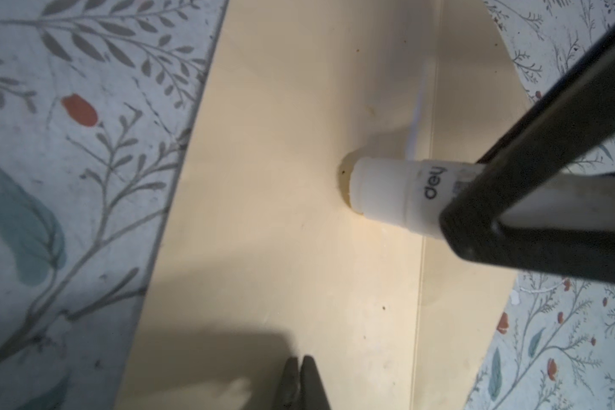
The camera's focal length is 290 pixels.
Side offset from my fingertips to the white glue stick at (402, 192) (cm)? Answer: 3.6 to the right
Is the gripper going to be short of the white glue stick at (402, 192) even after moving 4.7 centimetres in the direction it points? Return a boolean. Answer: false
